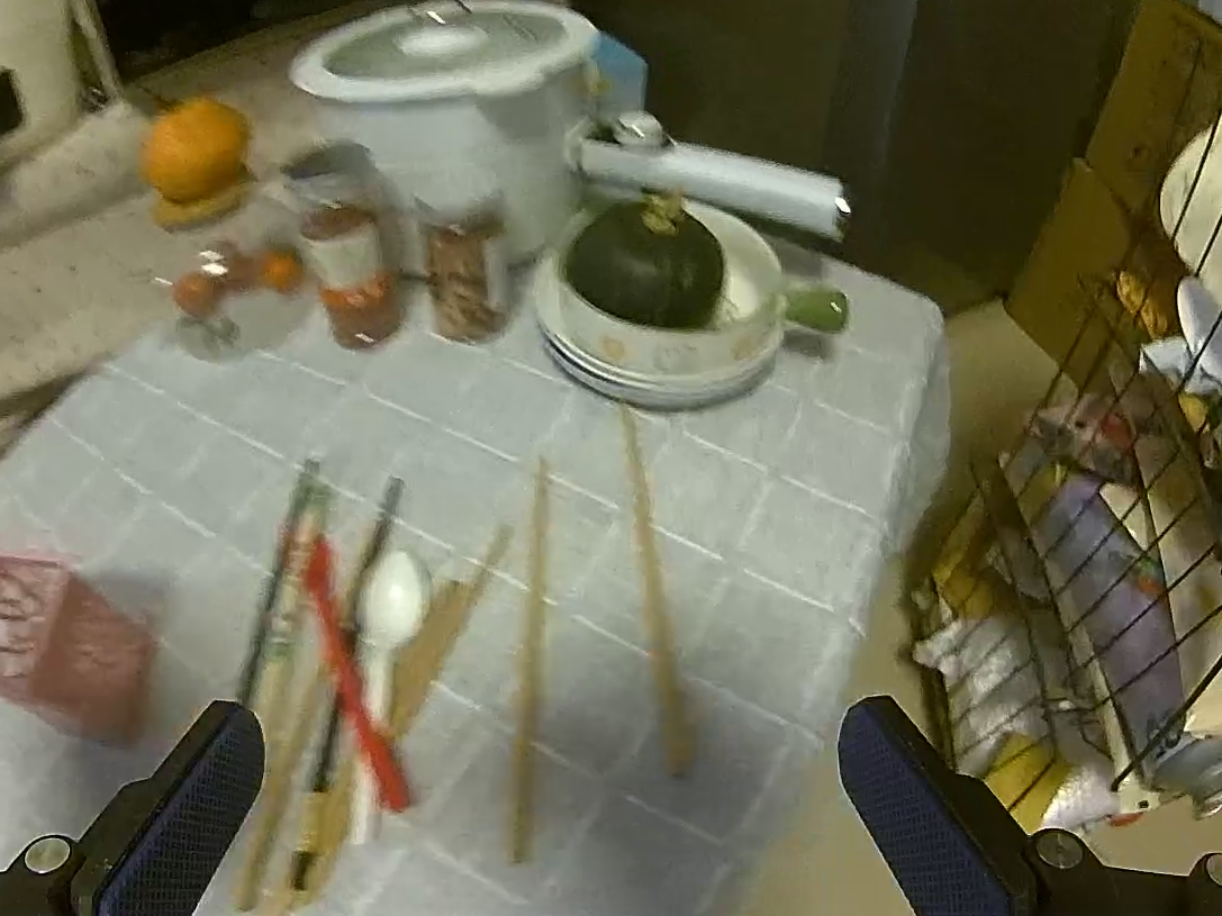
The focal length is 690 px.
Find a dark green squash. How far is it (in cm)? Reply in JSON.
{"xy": [646, 262], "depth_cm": 38.8}
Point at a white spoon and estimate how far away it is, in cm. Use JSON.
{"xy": [390, 611], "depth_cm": 37.3}
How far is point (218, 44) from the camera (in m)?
0.476
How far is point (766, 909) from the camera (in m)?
0.491
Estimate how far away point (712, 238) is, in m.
0.402
